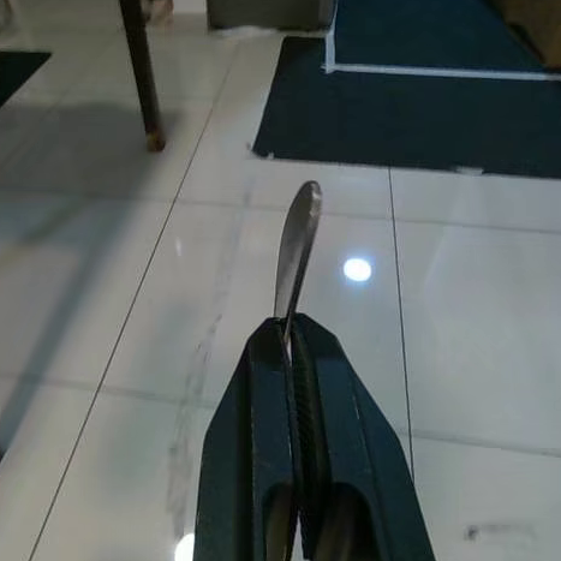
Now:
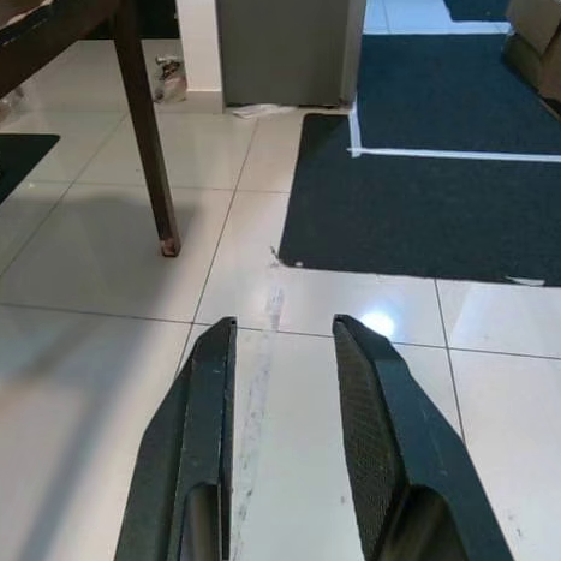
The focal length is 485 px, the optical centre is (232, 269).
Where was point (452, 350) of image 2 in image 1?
[397, 220]
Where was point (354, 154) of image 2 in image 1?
[328, 71]
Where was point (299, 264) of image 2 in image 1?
[271, 155]
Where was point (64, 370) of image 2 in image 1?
[61, 236]
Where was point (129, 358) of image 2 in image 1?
[118, 227]
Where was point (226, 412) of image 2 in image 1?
on the gripper
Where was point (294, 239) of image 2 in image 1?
[268, 136]
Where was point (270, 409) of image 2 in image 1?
[239, 262]
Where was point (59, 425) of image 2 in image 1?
[58, 275]
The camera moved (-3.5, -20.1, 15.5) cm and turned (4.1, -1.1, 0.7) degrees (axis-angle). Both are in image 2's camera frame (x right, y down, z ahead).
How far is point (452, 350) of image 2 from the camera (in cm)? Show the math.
In image 1: (397, 220)
Lens distortion: small
Without the rotation = (397, 220) rotated by (-4.1, 1.1, -0.7) degrees = (406, 253)
Parallax in y = 253 - 350 = -97 px
Pixels from centre = 253 - 269 = -16 px
Depth = (focal length * move down - pixels from centre * move ahead) / parallax = (485 * (-20.1) - (-16) * 15.5) / (-97) = (-9748.5 - (-248)) / (-97) = -9500.5 / (-97) = 97.9 cm
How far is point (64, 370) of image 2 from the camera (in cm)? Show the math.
In image 1: (61, 236)
Lens distortion: small
Without the rotation = (61, 236) rotated by (-4.1, 1.1, -0.7) degrees = (72, 273)
Parallax in y = 273 - 370 = -97 px
Pixels from centre = 273 - 269 = 4 px
Depth = (focal length * move down - pixels from centre * move ahead) / parallax = (485 * (-20.1) - 4 * 15.5) / (-97) = (-9748.5 - 62) / (-97) = -9810.5 / (-97) = 101.1 cm
